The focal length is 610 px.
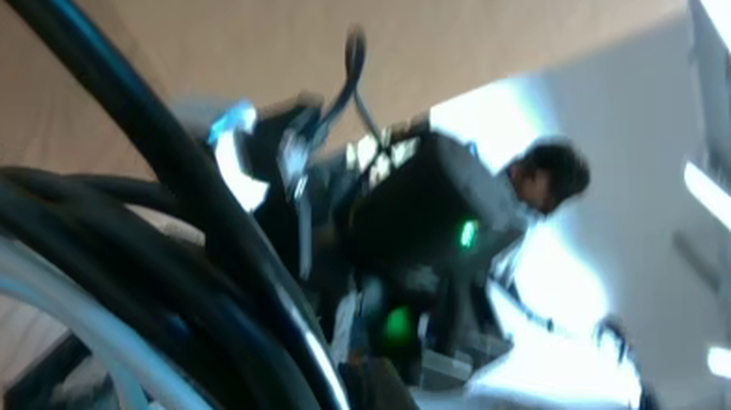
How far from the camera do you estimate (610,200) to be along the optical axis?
12.481ft

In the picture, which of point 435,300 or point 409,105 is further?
point 409,105

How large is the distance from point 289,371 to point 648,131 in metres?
3.91

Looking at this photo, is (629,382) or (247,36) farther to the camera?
(247,36)

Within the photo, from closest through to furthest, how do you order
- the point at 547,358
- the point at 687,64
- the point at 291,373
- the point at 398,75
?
1. the point at 291,373
2. the point at 547,358
3. the point at 398,75
4. the point at 687,64

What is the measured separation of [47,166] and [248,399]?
562 millimetres

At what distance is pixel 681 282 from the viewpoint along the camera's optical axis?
412.2 cm

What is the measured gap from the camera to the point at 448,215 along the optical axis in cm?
26.1

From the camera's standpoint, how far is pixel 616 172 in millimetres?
3705

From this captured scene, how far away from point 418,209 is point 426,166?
19 millimetres

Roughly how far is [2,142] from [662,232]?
160.25 inches

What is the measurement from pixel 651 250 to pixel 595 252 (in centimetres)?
36.1

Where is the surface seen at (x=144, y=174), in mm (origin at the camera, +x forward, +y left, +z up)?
(730, 273, 38)

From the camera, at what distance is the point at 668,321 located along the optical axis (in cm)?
428.9

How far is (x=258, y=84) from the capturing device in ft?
2.98

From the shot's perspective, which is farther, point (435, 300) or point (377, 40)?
point (377, 40)

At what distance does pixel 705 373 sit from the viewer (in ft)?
14.89

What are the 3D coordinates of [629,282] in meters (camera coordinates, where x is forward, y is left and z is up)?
(4.106, -1.729, -0.505)

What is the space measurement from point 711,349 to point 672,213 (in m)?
1.24

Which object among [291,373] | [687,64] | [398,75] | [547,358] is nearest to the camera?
[291,373]

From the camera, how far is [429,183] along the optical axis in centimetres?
26.4

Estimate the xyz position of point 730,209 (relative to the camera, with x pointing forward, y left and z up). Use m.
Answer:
(3.500, -2.041, -0.022)

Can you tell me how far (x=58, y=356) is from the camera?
190mm
